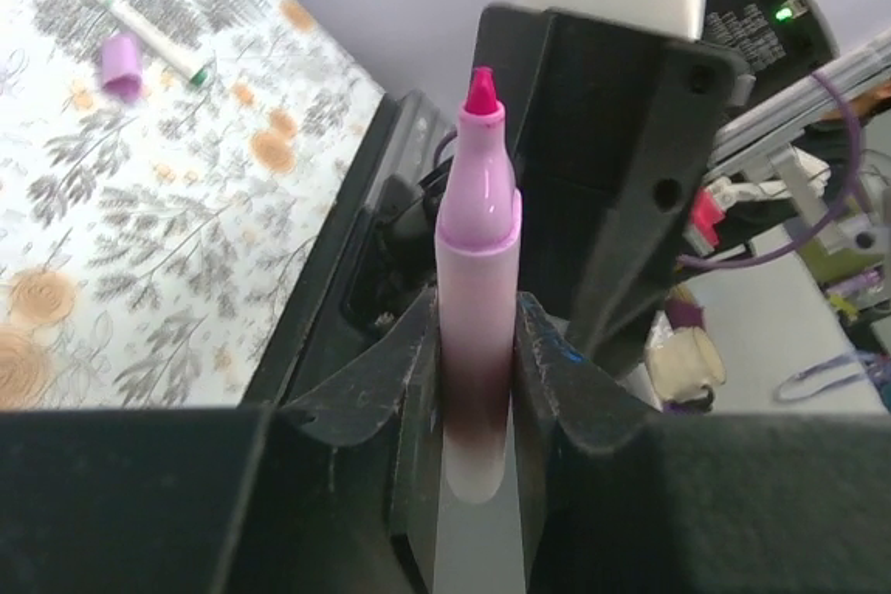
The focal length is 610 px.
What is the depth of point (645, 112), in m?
0.175
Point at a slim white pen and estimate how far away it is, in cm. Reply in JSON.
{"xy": [188, 64], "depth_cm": 44.9}
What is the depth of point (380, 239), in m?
0.523
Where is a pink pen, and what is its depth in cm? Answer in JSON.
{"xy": [476, 238], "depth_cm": 9.8}
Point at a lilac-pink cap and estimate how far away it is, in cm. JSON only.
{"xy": [121, 48], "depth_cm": 39.4}
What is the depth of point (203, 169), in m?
0.420
